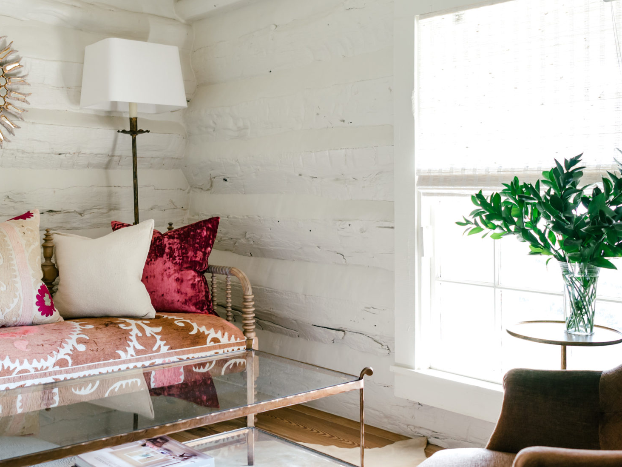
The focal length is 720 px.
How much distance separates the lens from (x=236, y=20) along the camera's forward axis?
3879 millimetres

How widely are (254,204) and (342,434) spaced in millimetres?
1312

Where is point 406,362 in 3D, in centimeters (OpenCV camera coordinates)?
(40, 55, 315)

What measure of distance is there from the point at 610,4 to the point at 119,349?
219 centimetres

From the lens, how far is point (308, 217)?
11.8ft

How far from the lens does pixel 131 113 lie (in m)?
3.64

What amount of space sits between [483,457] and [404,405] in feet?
4.94

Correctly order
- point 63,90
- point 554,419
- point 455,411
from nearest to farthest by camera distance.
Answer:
point 554,419
point 455,411
point 63,90

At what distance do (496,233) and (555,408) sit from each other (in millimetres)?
865

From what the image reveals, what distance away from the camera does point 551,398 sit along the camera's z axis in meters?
1.86

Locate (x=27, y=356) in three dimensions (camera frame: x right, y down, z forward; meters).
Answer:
(-1.08, 0.47, 2.65)

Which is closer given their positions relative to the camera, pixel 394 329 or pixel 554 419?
pixel 554 419

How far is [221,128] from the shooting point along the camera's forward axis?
3987 mm

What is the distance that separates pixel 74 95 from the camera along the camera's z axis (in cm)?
369

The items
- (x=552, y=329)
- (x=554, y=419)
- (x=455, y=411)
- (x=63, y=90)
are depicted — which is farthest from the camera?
(x=63, y=90)

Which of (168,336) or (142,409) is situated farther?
(168,336)

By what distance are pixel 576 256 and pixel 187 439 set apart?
60.5 inches

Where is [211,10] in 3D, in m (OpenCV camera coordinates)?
(-0.55, -1.21, 3.92)

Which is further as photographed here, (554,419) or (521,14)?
(521,14)

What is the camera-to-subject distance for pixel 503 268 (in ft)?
9.63

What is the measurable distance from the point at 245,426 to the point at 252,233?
127 centimetres

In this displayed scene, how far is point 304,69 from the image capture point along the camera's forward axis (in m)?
3.55

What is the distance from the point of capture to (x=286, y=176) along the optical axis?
3687 mm
